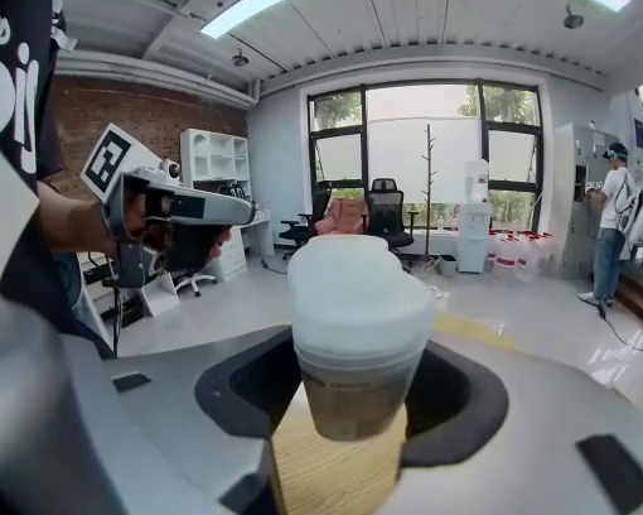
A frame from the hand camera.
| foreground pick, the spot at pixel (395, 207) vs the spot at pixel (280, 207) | The spot at pixel (395, 207) |
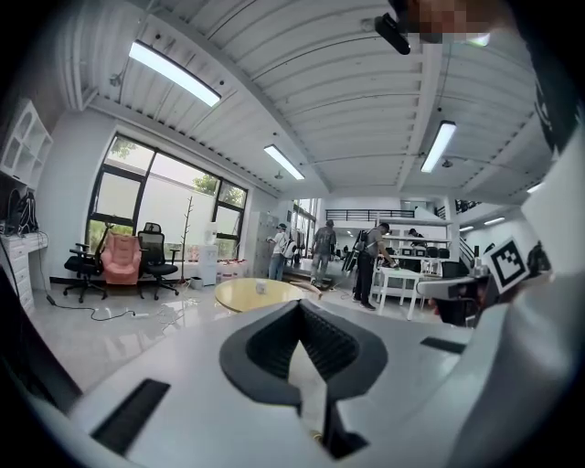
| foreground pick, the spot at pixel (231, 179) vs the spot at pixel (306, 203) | The spot at pixel (231, 179) |
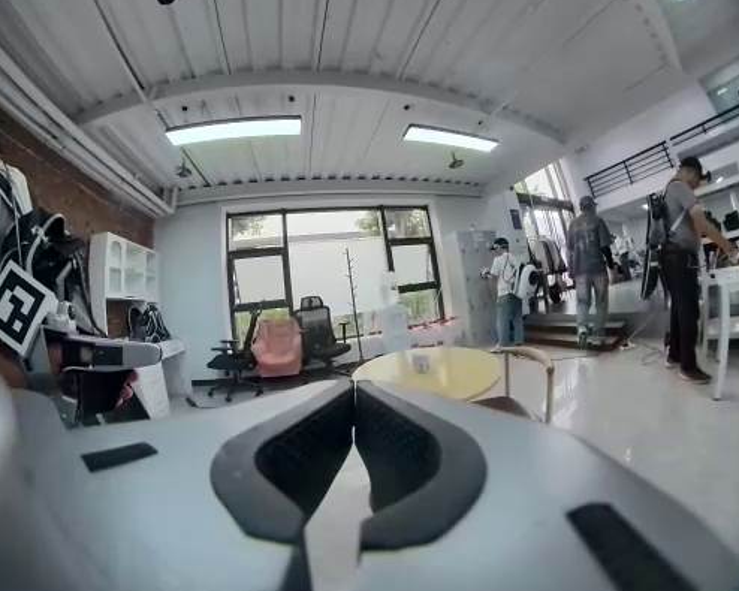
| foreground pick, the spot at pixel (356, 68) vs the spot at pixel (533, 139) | The spot at pixel (356, 68) |
